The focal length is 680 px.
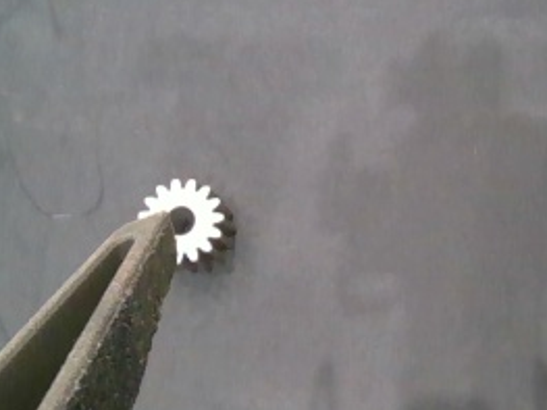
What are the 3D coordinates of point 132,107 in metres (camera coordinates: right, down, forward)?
(-0.075, -0.052, 0.389)

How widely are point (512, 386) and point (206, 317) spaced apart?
157mm

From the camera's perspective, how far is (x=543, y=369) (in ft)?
1.014

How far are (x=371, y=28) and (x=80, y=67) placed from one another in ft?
0.535

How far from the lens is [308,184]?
1.172ft

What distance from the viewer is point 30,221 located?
0.384 meters

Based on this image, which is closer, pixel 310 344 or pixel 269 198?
pixel 310 344

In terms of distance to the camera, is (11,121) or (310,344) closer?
(310,344)

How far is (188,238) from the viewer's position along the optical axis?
33.6cm

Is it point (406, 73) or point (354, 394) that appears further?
point (406, 73)

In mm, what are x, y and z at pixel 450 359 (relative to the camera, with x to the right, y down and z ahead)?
(87, 76, 320)

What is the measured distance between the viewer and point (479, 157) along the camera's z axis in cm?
34.2

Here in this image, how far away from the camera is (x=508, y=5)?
1.183 feet

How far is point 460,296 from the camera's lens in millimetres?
326

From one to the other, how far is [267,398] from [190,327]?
5.4cm

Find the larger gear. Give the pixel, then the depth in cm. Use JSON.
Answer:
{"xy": [190, 219], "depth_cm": 34.5}

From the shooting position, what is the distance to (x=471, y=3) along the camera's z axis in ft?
1.198

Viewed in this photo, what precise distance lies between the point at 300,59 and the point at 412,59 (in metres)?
0.061
